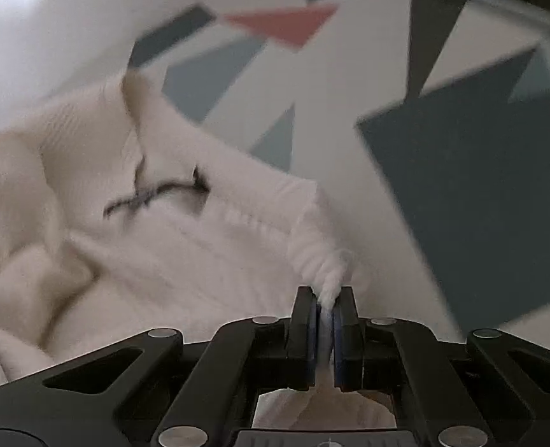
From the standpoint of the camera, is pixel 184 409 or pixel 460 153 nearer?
pixel 184 409

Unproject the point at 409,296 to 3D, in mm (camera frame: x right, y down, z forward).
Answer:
(55, 31, 191)

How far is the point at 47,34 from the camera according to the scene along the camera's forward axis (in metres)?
0.470

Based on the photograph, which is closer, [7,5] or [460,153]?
[460,153]

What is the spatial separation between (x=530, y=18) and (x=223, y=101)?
217mm

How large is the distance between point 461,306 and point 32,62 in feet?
1.744

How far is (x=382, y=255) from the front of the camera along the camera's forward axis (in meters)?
0.208

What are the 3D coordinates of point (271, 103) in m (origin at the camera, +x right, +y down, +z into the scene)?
(-0.003, -0.079, 0.306)

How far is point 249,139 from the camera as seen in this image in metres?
0.294

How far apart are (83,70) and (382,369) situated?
53.0 centimetres

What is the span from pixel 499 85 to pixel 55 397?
0.245 metres

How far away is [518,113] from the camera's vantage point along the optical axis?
212 millimetres

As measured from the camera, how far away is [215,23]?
415 millimetres

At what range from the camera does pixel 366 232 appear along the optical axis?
0.714ft

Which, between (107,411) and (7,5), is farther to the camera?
(7,5)

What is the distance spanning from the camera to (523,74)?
22.2 centimetres

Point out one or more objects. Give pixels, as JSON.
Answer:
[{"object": "dark lace tie", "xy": [155, 195]}, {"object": "sweater", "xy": [91, 251]}]

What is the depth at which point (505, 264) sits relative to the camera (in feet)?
0.581
